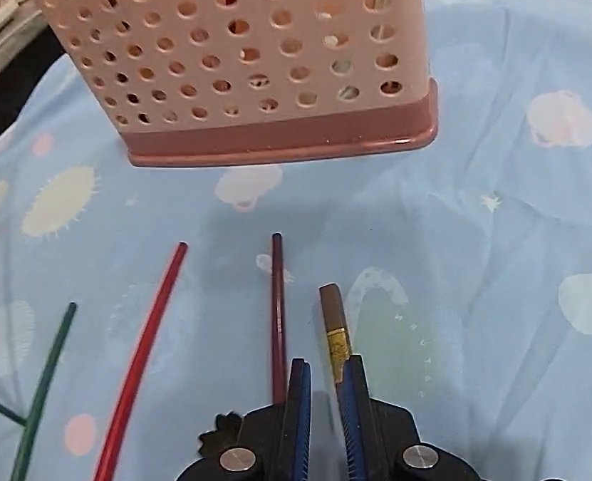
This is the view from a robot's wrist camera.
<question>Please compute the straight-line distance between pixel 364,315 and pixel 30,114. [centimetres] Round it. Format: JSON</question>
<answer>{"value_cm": 37}</answer>
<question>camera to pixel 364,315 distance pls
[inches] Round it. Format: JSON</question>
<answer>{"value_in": 6}</answer>
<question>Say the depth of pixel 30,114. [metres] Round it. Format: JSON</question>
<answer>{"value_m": 0.35}</answer>
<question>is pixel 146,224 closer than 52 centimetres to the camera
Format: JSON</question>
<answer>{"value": true}</answer>
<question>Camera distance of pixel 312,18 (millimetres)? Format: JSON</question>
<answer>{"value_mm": 162}</answer>
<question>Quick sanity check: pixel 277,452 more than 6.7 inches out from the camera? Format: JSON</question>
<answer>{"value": false}</answer>
